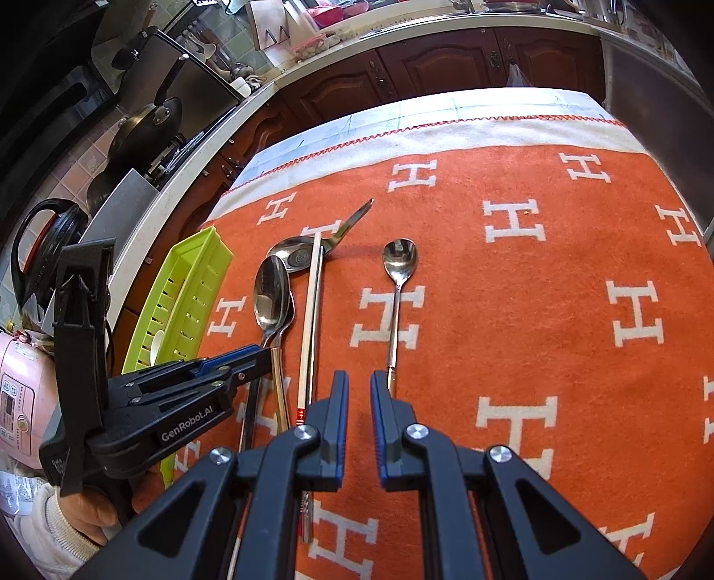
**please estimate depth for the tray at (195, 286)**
Around 255mm.

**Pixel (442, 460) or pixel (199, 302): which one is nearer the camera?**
Pixel (442, 460).

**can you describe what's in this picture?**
black grippers reach over a patterned cloth holding spoons and chopsticks, with a green basket to the left and kitchen cabinets behind.

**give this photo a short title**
robot grippers over kitchen utensils

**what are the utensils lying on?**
an orange cloth with white h shapes

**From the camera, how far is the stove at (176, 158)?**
Around 542mm.

